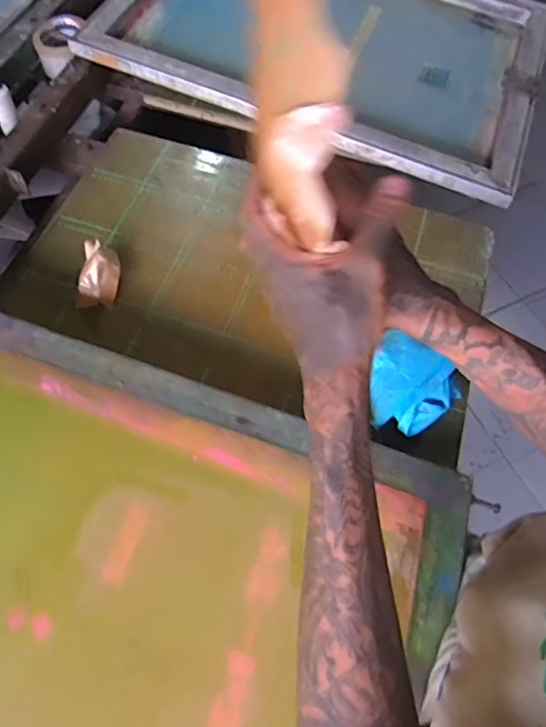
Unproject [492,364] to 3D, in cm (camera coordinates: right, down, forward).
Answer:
(15.1, 0.0, 39.1)

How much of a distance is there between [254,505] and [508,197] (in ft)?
1.84

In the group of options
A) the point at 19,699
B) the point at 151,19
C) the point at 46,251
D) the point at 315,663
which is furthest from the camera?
the point at 151,19

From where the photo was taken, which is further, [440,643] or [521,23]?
[521,23]

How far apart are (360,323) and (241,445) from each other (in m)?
0.27

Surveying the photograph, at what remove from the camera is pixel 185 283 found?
0.71 metres

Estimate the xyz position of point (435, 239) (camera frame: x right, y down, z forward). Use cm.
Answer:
(21.6, -16.7, 73.4)

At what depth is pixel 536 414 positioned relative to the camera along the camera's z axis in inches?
16.03

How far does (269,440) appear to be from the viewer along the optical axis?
1.859ft

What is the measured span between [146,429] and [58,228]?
340 millimetres

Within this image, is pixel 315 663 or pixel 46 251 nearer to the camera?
pixel 315 663

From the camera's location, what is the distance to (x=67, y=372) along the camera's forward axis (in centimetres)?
57.7

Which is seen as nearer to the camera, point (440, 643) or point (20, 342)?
point (440, 643)

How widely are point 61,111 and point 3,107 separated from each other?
8.7cm

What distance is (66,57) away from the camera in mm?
832

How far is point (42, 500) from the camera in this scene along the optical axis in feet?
1.75

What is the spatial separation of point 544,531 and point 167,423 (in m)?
0.34

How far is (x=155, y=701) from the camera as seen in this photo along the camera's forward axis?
0.47m

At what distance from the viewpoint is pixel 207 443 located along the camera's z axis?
1.845 ft

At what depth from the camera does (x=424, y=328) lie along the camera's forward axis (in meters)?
0.39

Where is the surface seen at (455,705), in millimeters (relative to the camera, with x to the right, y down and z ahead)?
(124, 235, 402)

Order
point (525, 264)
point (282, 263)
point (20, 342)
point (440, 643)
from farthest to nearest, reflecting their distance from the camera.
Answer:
1. point (525, 264)
2. point (20, 342)
3. point (440, 643)
4. point (282, 263)

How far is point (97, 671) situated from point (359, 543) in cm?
29.6
